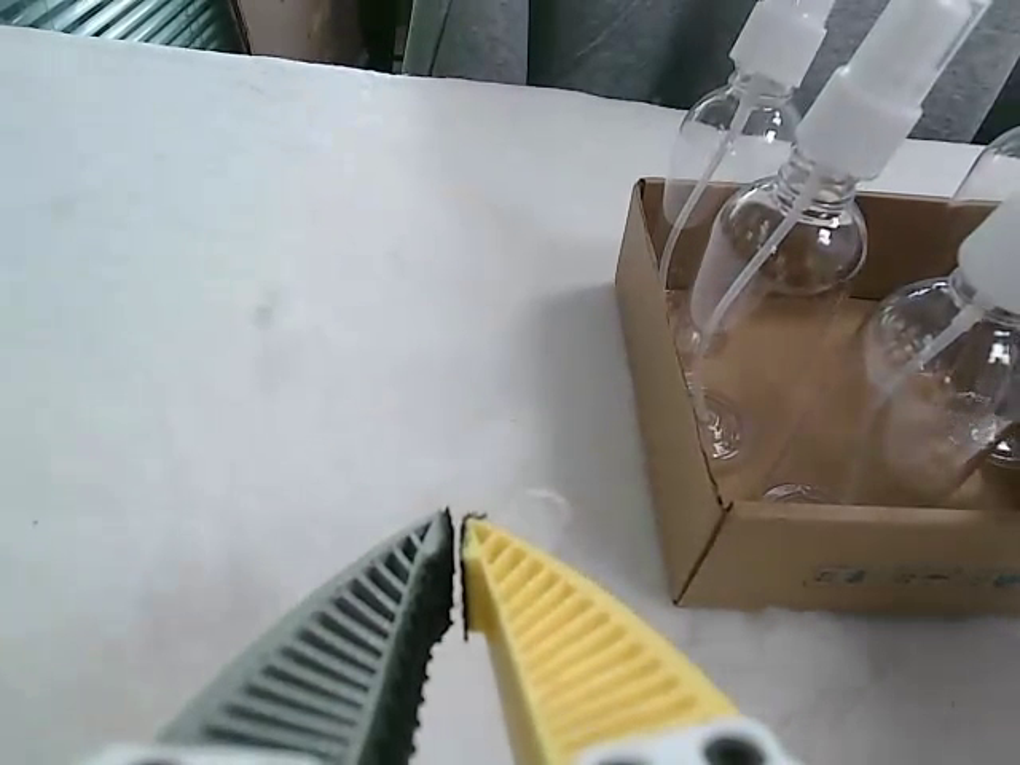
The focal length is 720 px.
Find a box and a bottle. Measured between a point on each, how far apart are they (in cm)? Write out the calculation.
Box: pixel (738, 550), depth: about 18.7 cm
Bottle: pixel (788, 243), depth: about 18.9 cm
Difference in the image plane: about 8.1 cm
Depth difference = 18.9 - 18.7 = 0.2 cm
Total distance = sqrt(difference in the image plane^2 + depth difference^2) = sqrt(8.1^2 + 0.2^2) = 8.1 cm
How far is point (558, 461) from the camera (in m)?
0.241
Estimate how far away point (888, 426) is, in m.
0.181
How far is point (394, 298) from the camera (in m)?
0.290
